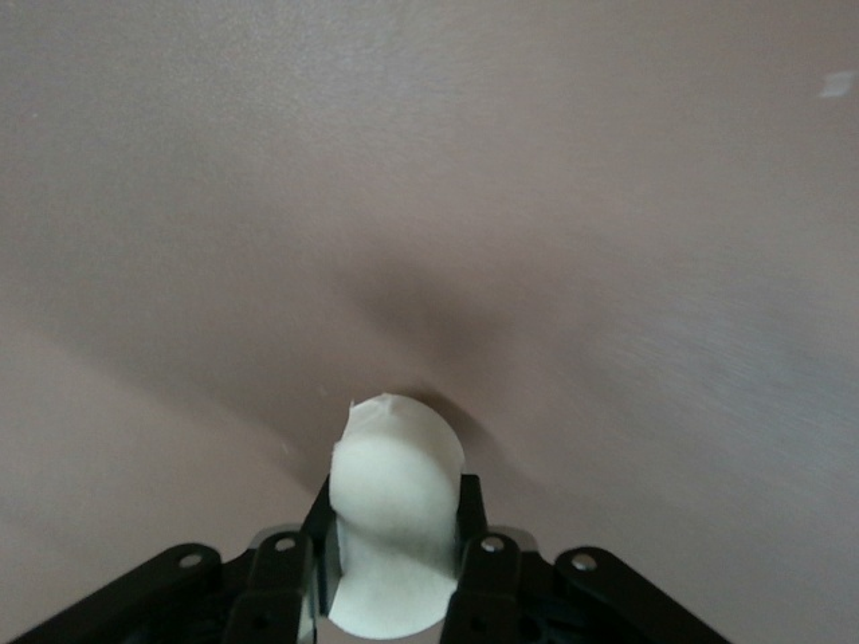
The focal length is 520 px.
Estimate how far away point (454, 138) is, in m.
0.150
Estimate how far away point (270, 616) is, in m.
0.086
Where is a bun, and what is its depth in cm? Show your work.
Pixel: (396, 498)
Endpoints: (336, 513), (455, 520)
Size in pixels = sqrt((455 - 336)**2 + (520 - 513)**2) = 119 px
Physical size ~ 3.1 cm
Depth = focal length * physical size / size in pixels = 520 * 3.1 / 119 = 13.5 cm
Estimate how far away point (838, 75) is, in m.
0.137
